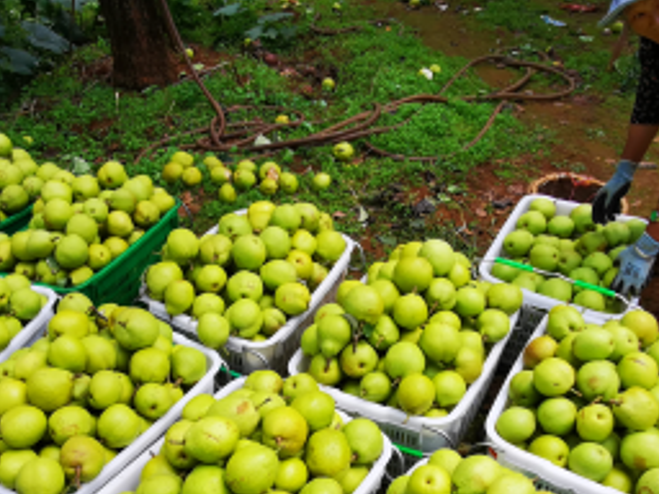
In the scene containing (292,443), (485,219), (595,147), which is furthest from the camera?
(595,147)

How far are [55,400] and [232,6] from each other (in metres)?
7.48

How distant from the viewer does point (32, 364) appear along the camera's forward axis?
3.21m

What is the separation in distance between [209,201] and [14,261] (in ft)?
6.65

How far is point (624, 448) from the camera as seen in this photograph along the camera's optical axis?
295cm

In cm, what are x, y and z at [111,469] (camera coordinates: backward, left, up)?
(-283, 98, -101)

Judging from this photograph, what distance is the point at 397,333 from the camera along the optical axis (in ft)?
11.8

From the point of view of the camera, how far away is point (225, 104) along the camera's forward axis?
7657mm

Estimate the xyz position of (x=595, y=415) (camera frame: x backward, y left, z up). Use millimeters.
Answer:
(-2990, -1181, -770)

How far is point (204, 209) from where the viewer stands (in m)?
5.95

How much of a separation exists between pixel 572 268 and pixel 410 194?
2.12 m

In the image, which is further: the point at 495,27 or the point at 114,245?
the point at 495,27

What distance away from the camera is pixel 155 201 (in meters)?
4.93

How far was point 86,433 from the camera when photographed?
2.97 m

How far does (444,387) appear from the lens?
3.29 m

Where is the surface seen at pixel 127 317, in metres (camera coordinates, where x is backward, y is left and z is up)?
(-3.37, 1.04, -0.38)

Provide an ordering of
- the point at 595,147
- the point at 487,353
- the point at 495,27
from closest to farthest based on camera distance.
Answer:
1. the point at 487,353
2. the point at 595,147
3. the point at 495,27

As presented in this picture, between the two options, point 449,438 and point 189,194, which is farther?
point 189,194

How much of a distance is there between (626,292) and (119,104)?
5.58 meters

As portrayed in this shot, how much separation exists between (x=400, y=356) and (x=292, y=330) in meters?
0.78

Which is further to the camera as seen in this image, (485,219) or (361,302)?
(485,219)

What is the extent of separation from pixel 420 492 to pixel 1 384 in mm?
2029

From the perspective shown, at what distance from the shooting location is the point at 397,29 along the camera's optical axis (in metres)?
10.1
